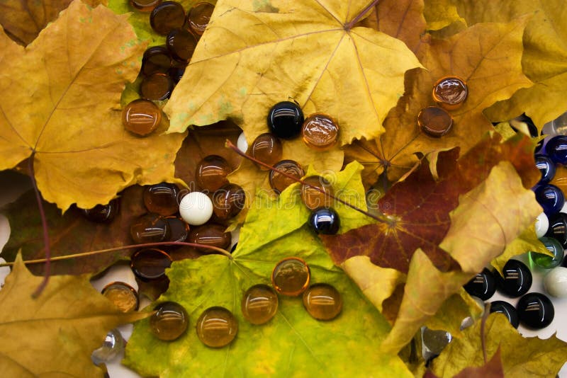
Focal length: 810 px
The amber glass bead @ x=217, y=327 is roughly 1.8 cm across.
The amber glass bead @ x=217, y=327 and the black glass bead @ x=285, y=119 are 9.6 cm apart.
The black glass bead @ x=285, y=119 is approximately 1.7 cm in width.
